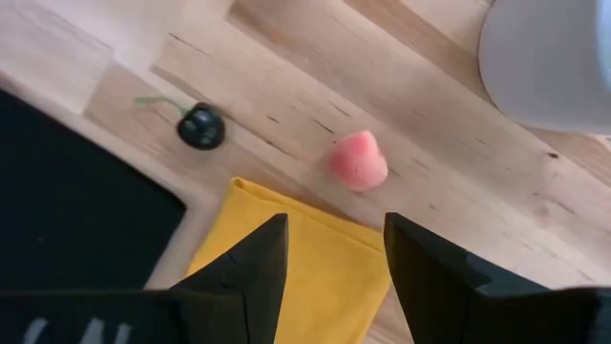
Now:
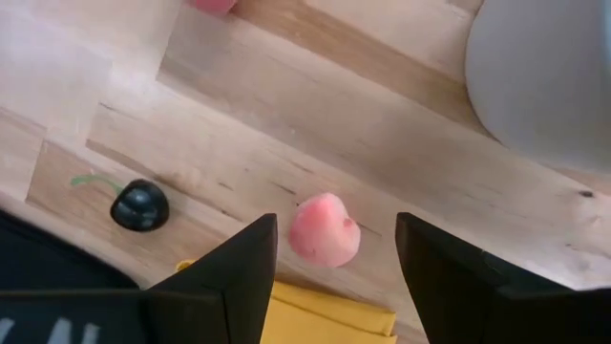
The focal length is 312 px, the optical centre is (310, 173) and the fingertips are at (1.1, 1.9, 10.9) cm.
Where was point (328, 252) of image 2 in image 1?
[367, 173]
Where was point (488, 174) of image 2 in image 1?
[485, 132]
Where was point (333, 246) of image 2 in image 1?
[371, 168]
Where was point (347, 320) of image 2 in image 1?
[365, 239]
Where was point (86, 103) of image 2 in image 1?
[156, 31]
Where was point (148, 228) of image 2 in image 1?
[205, 147]
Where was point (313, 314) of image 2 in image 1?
[336, 231]
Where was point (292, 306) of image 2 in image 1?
[321, 224]
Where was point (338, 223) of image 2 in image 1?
[374, 152]
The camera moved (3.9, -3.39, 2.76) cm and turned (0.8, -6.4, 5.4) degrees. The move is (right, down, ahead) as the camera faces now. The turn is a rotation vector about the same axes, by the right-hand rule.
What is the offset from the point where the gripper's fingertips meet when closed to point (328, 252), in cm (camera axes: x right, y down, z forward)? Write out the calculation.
Match in image 1: (367, 173)
Lens distortion: small
Without the rotation = (367, 173) rotated by (-0.8, 6.4, -5.4) degrees = (404, 170)
Parallax in y = 170 - 252 = -82 px
Pixels from centre = 170 - 173 = -3 px
Depth = (focal length · move down - pixels from centre · move ahead) / parallax = (312 · (-3.39) - (-3) · 2.76) / (-82) = (-1057.68 - (-8.28)) / (-82) = -1049.4 / (-82) = 12.8 cm
Right of the camera = (x - centre x) · depth / focal length = (328 - 310) · 12.8 / 312 = 0.7 cm
Down from the camera = (y - centre y) · depth / focal length = (252 - 173) · 12.8 / 312 = 3.2 cm
Offset = (right, down, depth) - fingertips = (0.7, 3.2, 12.8) - (1.1, 1.9, 10.9) = (-0.4, 1.3, 1.9) cm
Between the fingers? no
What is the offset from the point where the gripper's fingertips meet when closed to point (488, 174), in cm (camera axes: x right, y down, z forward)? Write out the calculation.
Match in image 1: (485, 132)
Lens distortion: small
Without the rotation = (485, 132) rotated by (-0.8, 6.4, -5.4) degrees = (529, 114)
Parallax in y = 114 - 174 = -60 px
Pixels from centre = 114 - 173 = -59 px
Depth = (focal length · move down - pixels from centre · move ahead) / parallax = (312 · (-3.39) - (-59) · 2.76) / (-60) = (-1057.68 - (-162.84)) / (-60) = -894.84 / (-60) = 14.9 cm
Right of the camera = (x - centre x) · depth / focal length = (488 - 310) · 14.9 / 312 = 8.5 cm
Down from the camera = (y - centre y) · depth / focal length = (174 - 173) · 14.9 / 312 = 0.0 cm
Offset = (right, down, depth) - fingertips = (8.5, 0.0, 14.9) - (1.1, 1.9, 10.9) = (7.4, -1.9, 4.0) cm
Between the fingers? no
